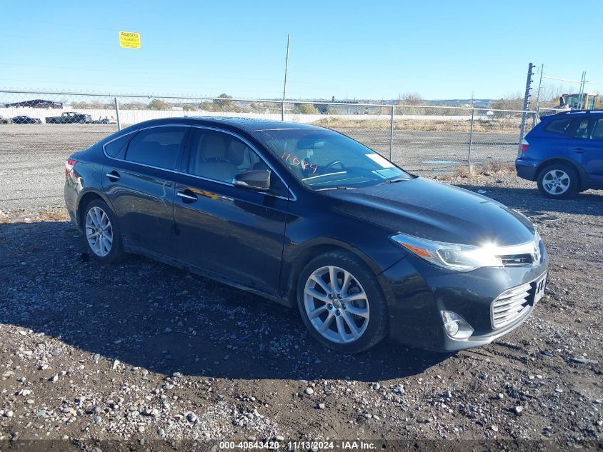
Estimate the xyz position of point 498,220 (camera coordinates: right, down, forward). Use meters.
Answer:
(1.57, -0.05, 4.01)

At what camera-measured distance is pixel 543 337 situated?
4.12 metres

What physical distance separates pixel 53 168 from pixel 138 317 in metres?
11.8

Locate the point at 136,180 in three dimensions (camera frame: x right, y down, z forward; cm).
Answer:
(-167, -46, 509)

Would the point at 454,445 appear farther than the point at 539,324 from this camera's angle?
No

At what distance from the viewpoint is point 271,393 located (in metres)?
3.30

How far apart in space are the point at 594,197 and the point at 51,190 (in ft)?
37.6

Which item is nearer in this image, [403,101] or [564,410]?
[564,410]

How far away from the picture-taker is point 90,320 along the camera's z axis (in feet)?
14.1

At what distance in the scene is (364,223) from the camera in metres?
3.68

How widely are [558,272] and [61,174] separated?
1190 cm

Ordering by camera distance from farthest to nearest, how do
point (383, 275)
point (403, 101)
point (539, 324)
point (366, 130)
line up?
point (403, 101)
point (366, 130)
point (539, 324)
point (383, 275)

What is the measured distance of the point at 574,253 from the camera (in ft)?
21.3

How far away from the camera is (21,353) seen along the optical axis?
3.75m

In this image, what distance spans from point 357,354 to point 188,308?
5.42ft

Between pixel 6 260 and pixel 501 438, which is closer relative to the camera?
pixel 501 438

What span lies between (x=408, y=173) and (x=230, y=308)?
2283 mm

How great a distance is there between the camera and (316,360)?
3.72 meters

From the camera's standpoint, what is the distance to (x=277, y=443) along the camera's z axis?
2.83m

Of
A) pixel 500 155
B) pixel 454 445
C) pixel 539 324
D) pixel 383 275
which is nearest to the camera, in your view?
pixel 454 445

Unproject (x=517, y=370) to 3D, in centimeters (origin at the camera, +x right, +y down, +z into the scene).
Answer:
(155, 104, 360)

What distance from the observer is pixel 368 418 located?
3.07m

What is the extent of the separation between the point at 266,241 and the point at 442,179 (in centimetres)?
952
